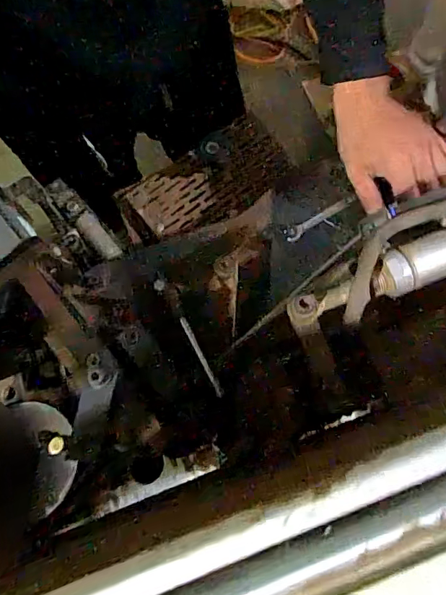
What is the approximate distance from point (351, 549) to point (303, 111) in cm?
46.5

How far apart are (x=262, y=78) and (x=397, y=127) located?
19.2cm

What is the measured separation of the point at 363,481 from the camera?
197 millimetres

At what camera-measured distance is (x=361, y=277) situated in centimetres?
32.5

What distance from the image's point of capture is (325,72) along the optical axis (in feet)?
1.570

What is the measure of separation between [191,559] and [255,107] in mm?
486

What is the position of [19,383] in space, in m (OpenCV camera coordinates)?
(-0.184, 0.075, 0.418)

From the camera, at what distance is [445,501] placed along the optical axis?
0.497 feet

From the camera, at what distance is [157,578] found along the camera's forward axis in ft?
0.686

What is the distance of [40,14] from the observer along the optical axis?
1.715ft

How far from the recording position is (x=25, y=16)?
518 millimetres

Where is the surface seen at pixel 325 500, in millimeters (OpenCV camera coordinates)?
(45, 88, 198)

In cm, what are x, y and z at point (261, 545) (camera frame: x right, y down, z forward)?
(1.7, 10.6, 20.0)

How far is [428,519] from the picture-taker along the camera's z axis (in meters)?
0.151

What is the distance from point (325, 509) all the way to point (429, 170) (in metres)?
0.351

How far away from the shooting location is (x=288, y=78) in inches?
19.96
